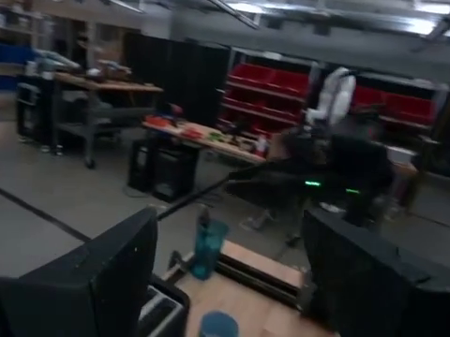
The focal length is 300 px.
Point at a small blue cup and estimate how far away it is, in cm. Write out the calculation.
Location: (217, 324)
Edges: (201, 323), (236, 323)
Apparent span = 236 - 201 = 35 px
Actual span ≈ 7.1 cm
Depth = focal length * actual span / apparent span = 300 * 7.1 / 35 = 60.9 cm
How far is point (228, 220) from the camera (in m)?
3.199
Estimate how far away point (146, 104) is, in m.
4.575
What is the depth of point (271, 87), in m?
4.711
